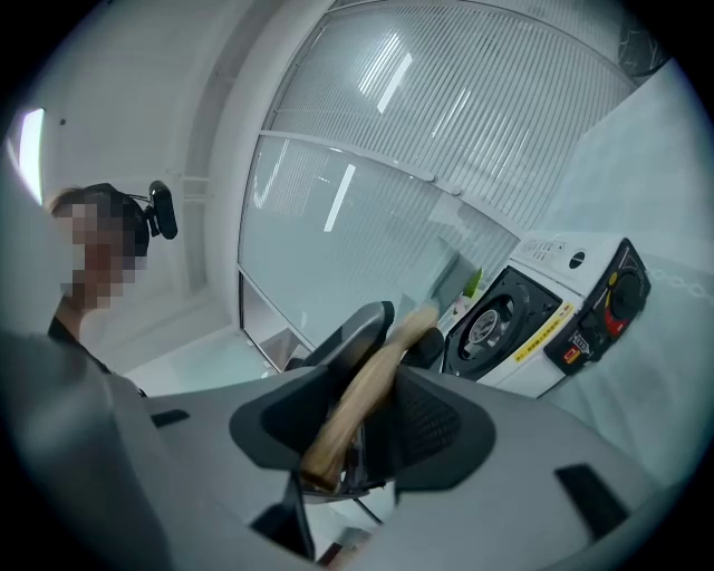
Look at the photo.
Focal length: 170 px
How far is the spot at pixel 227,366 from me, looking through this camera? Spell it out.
one hundred forty-two centimetres
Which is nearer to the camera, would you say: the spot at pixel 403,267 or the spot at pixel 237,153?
the spot at pixel 403,267
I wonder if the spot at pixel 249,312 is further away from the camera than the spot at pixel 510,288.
yes
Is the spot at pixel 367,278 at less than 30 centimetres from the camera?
no
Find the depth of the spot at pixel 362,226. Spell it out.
sixty-eight centimetres
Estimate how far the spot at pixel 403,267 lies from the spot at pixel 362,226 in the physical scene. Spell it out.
twenty-four centimetres
